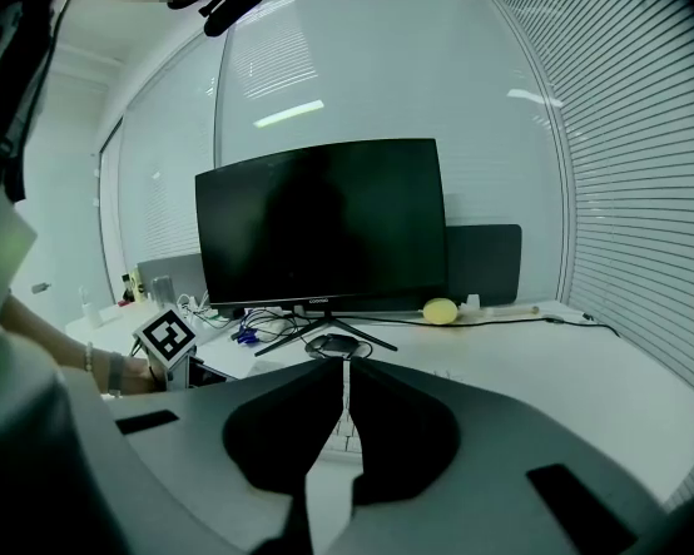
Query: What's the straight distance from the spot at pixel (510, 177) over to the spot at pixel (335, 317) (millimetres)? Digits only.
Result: 698
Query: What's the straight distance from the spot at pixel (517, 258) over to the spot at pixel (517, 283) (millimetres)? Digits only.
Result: 80
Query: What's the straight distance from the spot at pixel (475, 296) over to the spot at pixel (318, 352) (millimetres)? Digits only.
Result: 461
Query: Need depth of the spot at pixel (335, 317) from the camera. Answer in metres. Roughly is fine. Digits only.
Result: 0.57
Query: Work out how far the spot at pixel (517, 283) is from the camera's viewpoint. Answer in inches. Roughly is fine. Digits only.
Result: 18
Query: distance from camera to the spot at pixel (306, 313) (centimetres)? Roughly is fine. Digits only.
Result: 60
